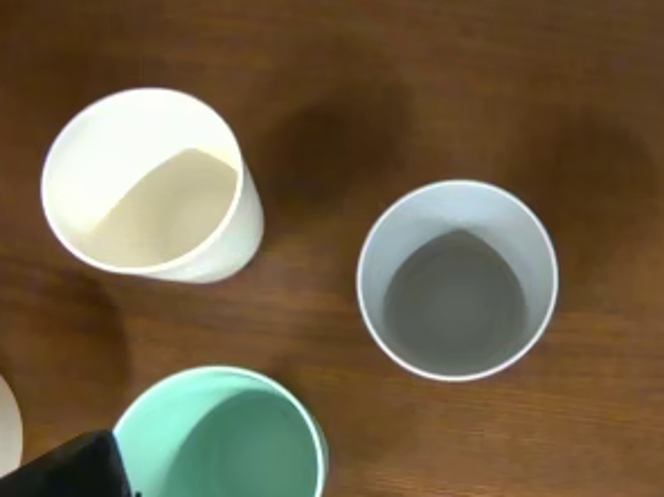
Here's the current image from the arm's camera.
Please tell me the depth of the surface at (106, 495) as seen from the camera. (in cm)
The depth is 9.9cm.
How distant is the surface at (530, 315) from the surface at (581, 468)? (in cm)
The distance is about 8.6cm.
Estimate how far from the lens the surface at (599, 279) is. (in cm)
The surface at (599, 279) sits about 35.0cm away.
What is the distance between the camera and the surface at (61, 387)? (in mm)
Somewhere near 382mm.
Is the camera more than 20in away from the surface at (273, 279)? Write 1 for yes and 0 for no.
0
